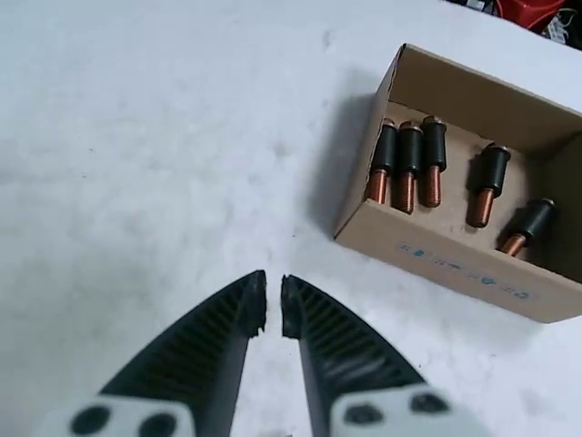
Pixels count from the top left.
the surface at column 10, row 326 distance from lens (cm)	19.7
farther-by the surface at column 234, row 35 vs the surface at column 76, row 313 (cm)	11.0
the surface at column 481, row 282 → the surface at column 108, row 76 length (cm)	26.9
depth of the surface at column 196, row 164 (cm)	25.8
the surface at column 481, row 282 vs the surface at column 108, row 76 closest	surface at column 481, row 282
